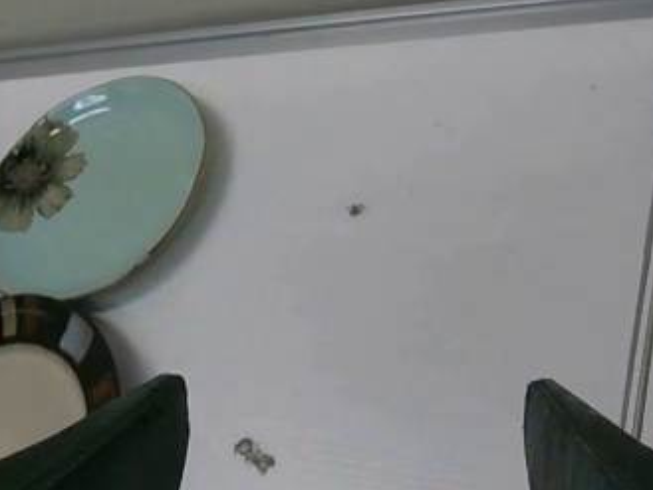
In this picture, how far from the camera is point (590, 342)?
roughly 401 mm
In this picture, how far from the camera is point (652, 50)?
roughly 480 mm
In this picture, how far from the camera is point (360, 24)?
roughly 595 mm
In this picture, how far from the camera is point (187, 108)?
roughly 590 mm
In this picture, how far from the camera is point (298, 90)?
roughly 583 mm
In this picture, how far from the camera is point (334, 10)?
roughly 615 mm
